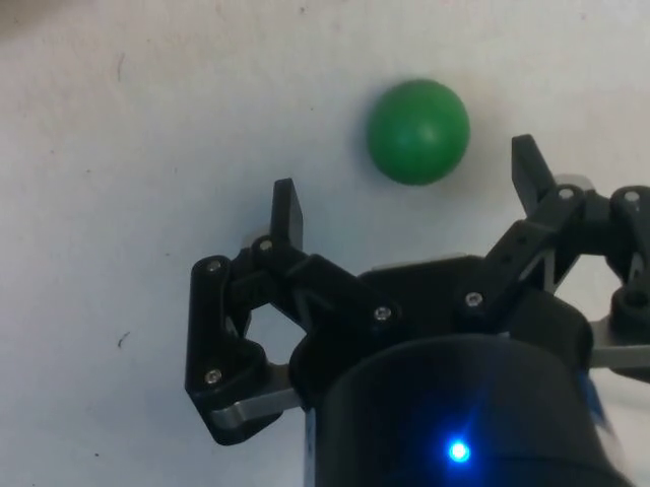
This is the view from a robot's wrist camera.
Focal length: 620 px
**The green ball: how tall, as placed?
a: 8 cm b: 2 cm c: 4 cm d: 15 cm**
c

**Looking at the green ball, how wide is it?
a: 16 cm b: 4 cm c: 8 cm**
b

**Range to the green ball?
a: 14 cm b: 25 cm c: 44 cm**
b

